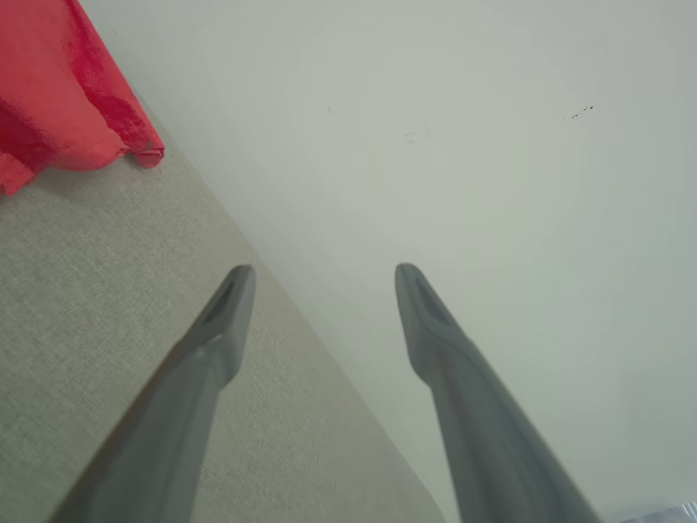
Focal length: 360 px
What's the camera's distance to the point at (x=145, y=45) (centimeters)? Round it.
roughly 52 cm
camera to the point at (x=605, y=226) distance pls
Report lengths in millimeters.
roughly 642 mm
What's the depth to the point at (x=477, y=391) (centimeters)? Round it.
roughly 7 cm
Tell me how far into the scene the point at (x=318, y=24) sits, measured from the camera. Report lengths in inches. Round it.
roughly 20 in
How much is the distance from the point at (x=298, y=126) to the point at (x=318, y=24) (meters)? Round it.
roughly 0.15 m
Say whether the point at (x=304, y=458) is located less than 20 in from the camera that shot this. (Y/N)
Y
